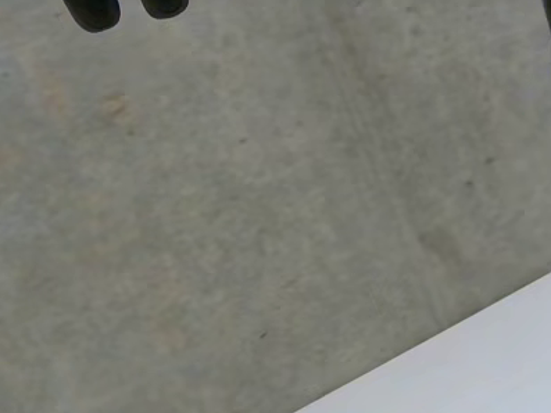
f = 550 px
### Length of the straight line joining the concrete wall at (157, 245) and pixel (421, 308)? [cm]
32.6

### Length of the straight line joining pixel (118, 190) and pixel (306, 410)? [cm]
33.3

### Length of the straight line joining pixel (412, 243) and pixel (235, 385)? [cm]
27.0

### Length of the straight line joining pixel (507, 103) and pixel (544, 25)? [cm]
11.4

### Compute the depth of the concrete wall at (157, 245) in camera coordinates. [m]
0.631

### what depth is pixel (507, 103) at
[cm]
66.2

